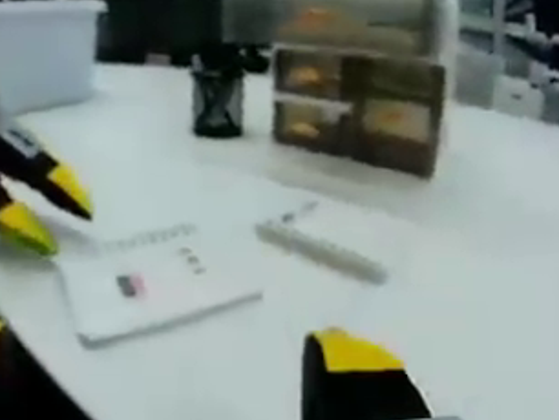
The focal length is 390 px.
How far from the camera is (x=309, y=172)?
0.453 m

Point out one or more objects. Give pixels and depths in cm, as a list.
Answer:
- notebook (156, 283): 23.5 cm

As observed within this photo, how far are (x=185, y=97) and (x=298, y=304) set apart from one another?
772 millimetres

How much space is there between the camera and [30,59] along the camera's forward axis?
0.633 metres

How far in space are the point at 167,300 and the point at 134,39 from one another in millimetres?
6273

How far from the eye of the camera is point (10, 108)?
64.2 cm

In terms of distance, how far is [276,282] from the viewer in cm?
26.1

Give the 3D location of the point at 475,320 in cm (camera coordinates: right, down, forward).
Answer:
(13.6, 7.6, 23.0)

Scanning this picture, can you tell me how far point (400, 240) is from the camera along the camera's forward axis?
322 mm

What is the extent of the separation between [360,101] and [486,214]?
0.648ft

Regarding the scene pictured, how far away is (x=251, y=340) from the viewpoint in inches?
8.20

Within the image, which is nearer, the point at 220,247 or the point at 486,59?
the point at 220,247

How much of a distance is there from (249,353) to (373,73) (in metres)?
0.344

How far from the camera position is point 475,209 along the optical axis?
1.268 ft

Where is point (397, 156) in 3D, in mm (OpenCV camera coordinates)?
(143, -58, 447)

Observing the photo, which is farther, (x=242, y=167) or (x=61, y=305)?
(x=242, y=167)

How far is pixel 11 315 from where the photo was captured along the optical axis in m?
0.187
